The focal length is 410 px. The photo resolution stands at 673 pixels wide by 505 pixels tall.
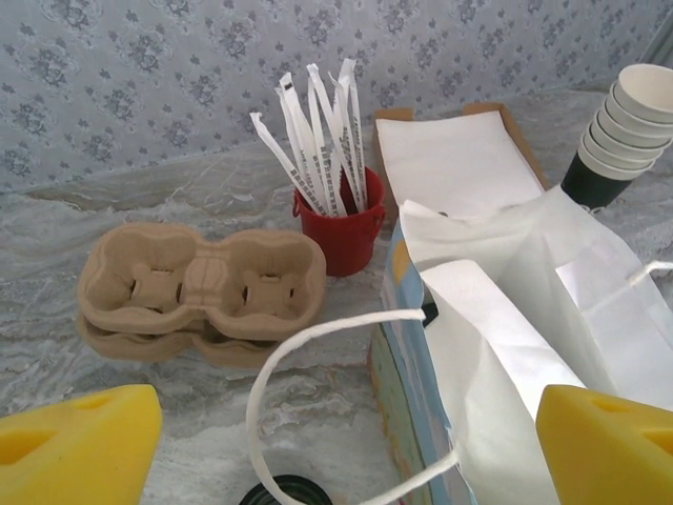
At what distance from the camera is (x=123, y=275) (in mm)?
392

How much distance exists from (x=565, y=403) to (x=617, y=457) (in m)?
0.015

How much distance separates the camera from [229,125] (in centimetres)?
65.2

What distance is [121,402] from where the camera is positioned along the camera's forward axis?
0.261 feet

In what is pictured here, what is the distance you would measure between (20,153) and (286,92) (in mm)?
436

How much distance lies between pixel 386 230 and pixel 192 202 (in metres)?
0.284

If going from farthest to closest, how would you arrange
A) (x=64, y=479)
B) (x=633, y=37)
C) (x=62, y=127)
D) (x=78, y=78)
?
(x=633, y=37) → (x=62, y=127) → (x=78, y=78) → (x=64, y=479)

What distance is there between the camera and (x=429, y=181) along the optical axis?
1.873 ft

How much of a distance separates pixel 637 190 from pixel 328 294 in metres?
0.499

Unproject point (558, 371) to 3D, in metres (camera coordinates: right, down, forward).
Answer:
(0.128, 0.070, 0.242)

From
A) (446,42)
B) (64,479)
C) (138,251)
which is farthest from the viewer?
(446,42)

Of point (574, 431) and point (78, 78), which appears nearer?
point (574, 431)

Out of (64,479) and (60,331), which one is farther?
(60,331)

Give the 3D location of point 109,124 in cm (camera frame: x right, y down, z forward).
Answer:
(-33.5, -18.6, 59.1)

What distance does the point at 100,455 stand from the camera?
0.073m

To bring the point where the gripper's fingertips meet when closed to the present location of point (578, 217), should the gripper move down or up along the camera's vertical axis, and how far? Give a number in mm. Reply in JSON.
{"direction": "up", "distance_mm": 56}

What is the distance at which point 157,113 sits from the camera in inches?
23.55

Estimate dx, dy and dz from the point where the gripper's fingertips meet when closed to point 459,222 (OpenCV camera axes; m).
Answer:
(0.071, -0.054, 0.162)

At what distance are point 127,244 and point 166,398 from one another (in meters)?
0.174

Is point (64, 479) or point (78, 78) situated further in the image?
point (78, 78)

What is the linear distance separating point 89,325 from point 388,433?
0.300 meters

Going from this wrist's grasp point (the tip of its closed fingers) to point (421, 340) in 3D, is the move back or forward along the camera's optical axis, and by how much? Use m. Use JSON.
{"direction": "forward", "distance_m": 0.109}

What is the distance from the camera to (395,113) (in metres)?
0.642

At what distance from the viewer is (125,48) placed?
51.8 centimetres

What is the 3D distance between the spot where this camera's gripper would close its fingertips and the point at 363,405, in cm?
37.2

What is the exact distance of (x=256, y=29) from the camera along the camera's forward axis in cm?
54.7

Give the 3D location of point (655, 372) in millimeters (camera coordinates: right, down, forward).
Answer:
(151, 57, 196)
